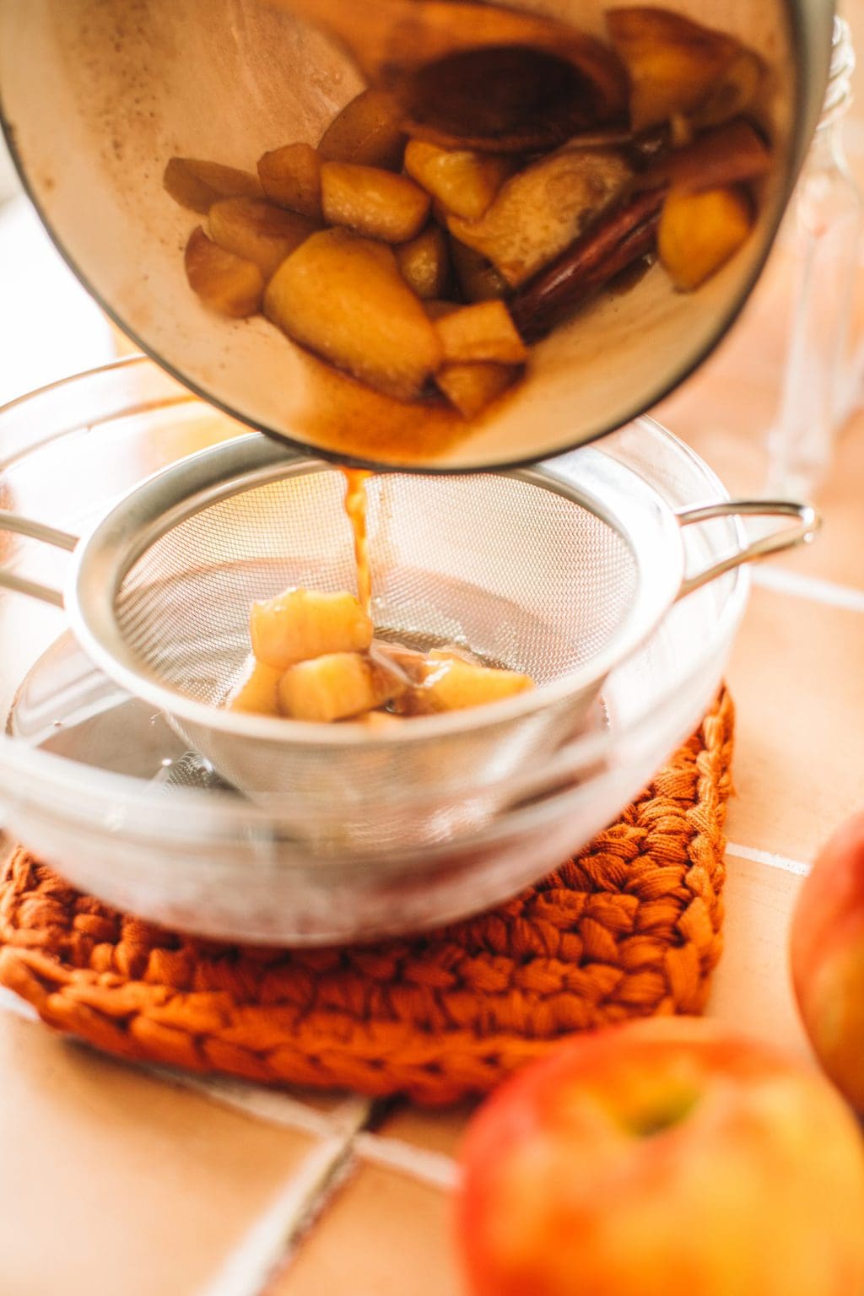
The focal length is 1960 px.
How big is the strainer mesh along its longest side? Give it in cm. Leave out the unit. 14.3
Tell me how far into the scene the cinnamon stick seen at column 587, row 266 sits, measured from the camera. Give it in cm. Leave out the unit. 44.3
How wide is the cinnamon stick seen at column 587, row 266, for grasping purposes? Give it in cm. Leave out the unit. 1.2
